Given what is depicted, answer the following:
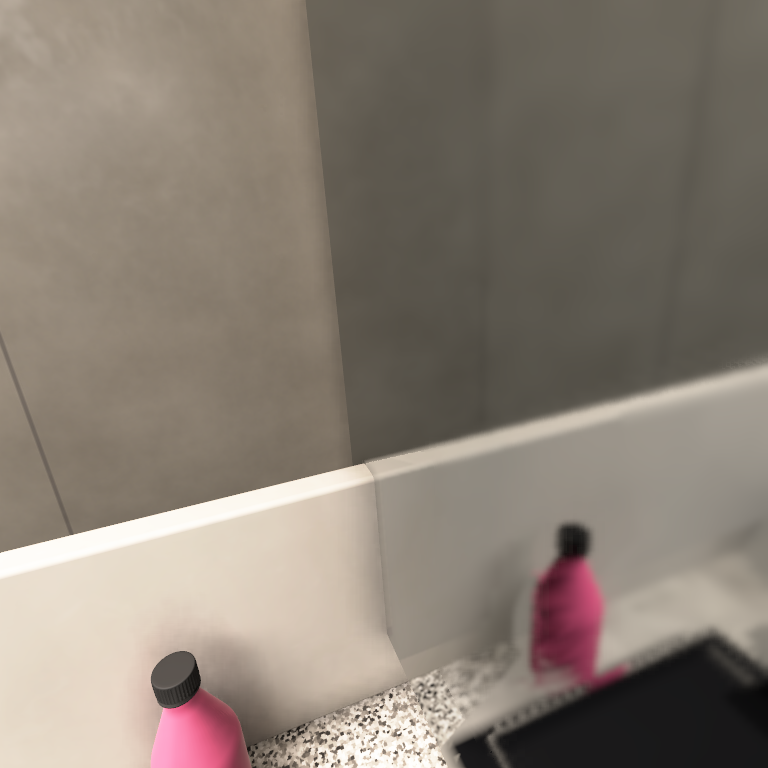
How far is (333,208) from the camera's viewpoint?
369 millimetres

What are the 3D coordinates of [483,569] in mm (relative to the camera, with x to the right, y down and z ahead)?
(49, 92, 233)

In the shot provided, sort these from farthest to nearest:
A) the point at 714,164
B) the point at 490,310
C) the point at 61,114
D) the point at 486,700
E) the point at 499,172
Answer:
the point at 61,114 > the point at 486,700 > the point at 490,310 > the point at 499,172 > the point at 714,164

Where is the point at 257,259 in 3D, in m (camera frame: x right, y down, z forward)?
(-0.204, -0.201, 0.759)

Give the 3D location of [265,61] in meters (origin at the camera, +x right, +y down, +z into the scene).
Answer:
(-0.171, -0.466, 0.679)

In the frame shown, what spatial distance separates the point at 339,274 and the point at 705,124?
0.311 m

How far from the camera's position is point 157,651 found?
382mm

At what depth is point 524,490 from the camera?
185 millimetres

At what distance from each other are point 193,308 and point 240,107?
1.000ft

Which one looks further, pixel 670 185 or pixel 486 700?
pixel 486 700

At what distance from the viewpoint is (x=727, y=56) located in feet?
0.297

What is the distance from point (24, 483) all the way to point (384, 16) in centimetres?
83.5

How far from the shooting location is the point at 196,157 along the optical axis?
686mm

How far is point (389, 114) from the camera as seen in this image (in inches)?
9.43

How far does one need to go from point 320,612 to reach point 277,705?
0.107m

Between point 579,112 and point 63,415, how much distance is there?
32.51 inches

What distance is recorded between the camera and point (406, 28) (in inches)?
8.14

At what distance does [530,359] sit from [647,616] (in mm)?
85

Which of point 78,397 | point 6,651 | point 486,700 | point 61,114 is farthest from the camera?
point 78,397

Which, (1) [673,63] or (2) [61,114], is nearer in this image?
(1) [673,63]

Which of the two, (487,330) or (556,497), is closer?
(556,497)

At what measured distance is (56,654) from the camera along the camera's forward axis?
1.155ft

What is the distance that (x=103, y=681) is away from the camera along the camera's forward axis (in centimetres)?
37.3
